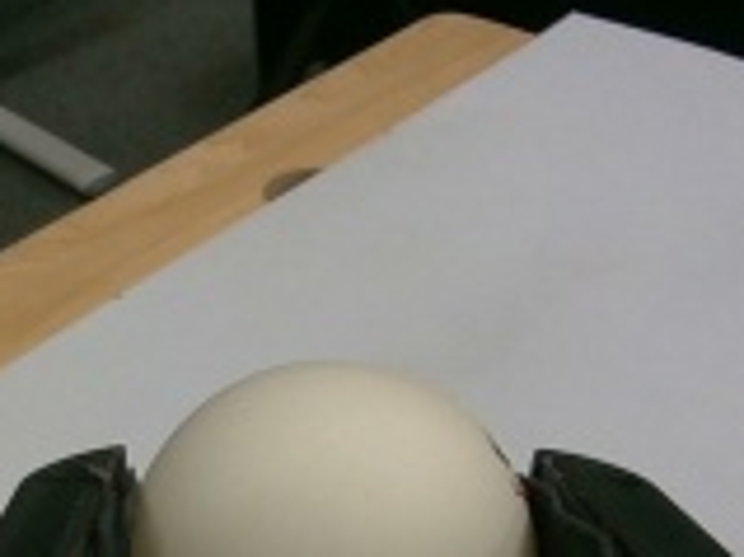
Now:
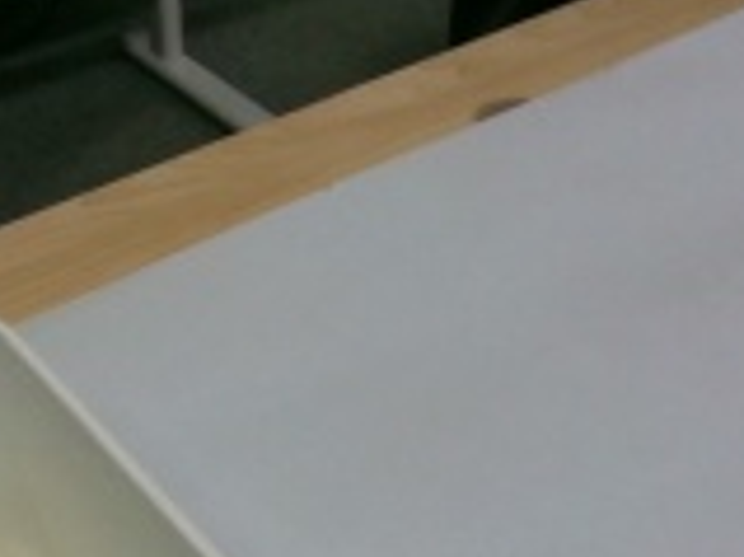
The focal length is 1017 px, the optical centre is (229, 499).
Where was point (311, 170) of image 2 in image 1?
[105, 271]
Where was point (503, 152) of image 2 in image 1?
[291, 236]
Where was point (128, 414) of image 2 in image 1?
out of view
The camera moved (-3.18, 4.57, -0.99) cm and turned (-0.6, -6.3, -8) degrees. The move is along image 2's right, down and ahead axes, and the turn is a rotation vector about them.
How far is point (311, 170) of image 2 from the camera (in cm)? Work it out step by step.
Match in image 1: (105, 271)
Lens distortion: small
With the camera's turn undone = (105, 271) rotated by (0.6, 6.3, 8) degrees = (250, 254)
Parallax in y = 254 − 170 = 84 px
Pixels from centre = 254 − 499 = -245 px
Depth = (focal length × move down − pixels from centre × move ahead) ÷ parallax = (1017 × 4.57 − (-245) × (-0.99)) ÷ 84 = (4647.69 − 242.55) ÷ 84 = 4405.14 ÷ 84 = 52.4 cm
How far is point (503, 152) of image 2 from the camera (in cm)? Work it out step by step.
Match in image 1: (291, 236)
Lens distortion: small
With the camera's turn undone = (291, 236) rotated by (0.6, 6.3, 8) degrees = (442, 240)
Parallax in y = 240 − 152 = 88 px
Pixels from centre = 240 − 499 = -259 px
Depth = (focal length × move down − pixels from centre × move ahead) ÷ parallax = (1017 × 4.57 − (-259) × (-0.99)) ÷ 88 = (4647.69 − 256.41) ÷ 88 = 4391.28 ÷ 88 = 49.9 cm
